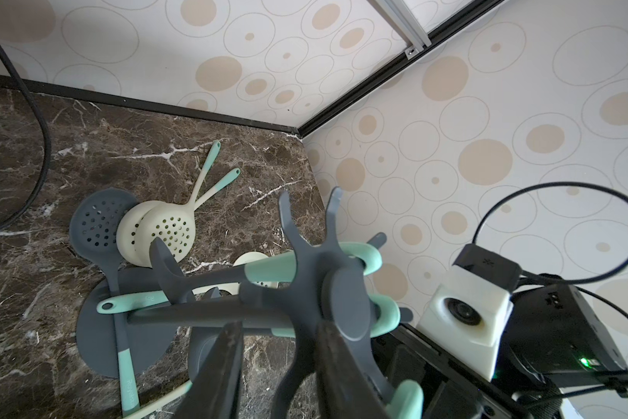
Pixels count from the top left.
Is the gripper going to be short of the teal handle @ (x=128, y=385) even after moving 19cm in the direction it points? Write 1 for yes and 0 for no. 0
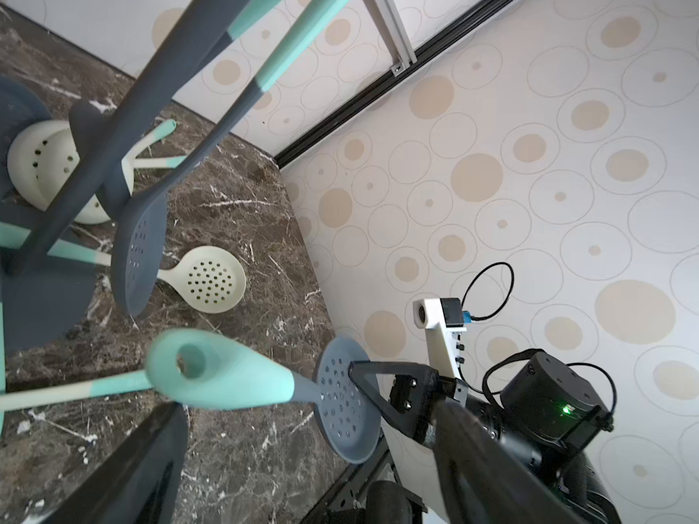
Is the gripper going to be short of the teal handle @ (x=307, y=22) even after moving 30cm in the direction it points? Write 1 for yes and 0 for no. 0
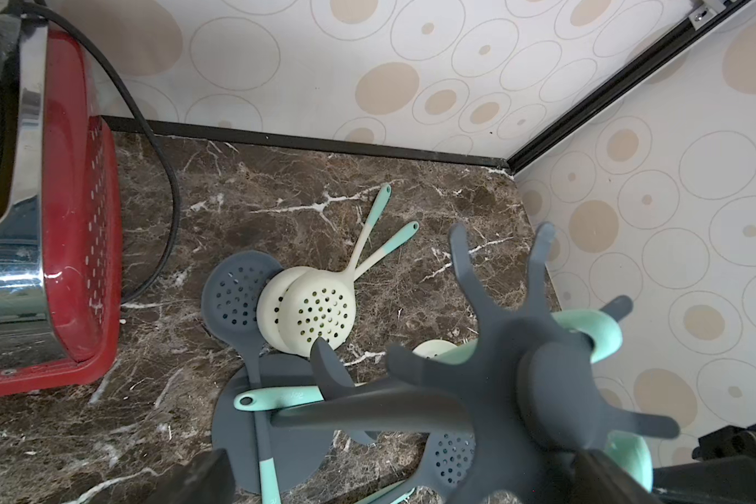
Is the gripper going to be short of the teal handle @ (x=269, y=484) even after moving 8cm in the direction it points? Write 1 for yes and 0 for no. 1
